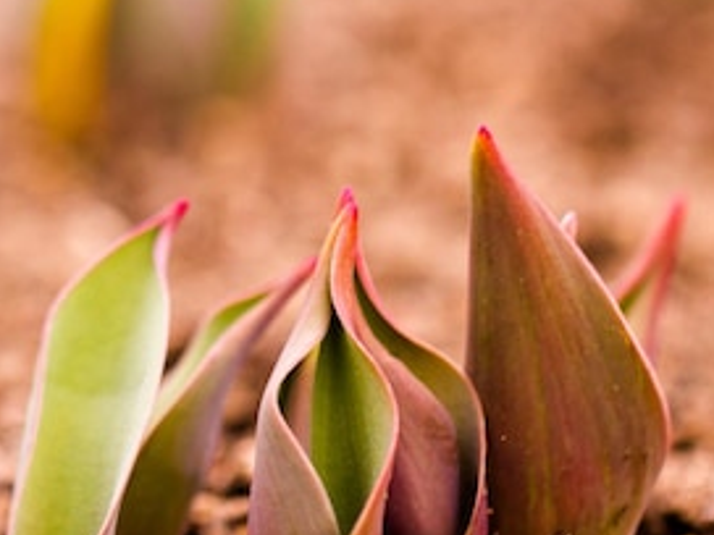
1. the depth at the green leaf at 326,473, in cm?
Its depth is about 31.1 cm.
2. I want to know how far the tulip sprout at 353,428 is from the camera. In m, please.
0.309 m, roughly.
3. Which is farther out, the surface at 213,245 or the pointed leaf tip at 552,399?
Looks like the surface at 213,245.
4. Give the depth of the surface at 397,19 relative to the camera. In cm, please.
60.1 cm, roughly.
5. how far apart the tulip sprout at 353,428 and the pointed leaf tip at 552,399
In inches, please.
I get 1.0 in.
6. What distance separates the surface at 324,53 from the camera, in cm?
Looks like 58.5 cm.
